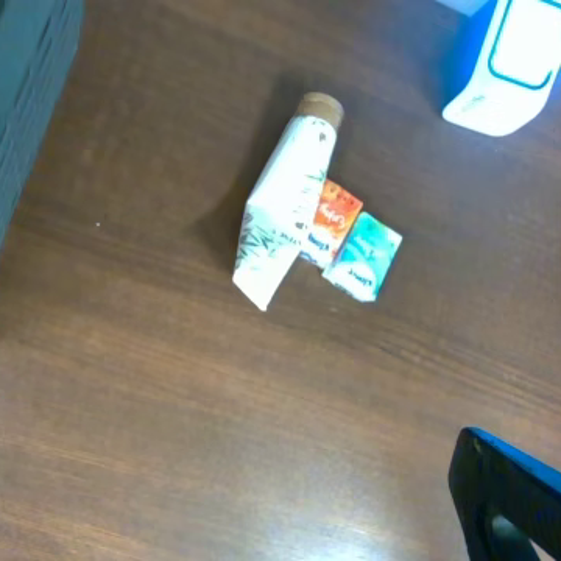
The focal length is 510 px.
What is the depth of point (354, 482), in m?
0.490
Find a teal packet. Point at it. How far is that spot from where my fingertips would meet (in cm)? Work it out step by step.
Where the fingertips would meet: pixel (201, 461), depth: about 9.5 cm
Teal packet: pixel (357, 271), depth: about 48.8 cm
Ahead = object depth - fingertip depth = 48.8 - 9.5 = 39.3 cm
Right of the fingertips: about 14.7 cm
Down from the fingertips: about -4.3 cm
Distance = sqrt(ahead^2 + right^2 + down^2) = sqrt(39.3^2 + 14.7^2 + (-4.3)^2) = 42.2 cm
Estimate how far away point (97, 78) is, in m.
0.490
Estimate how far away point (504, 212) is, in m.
0.569
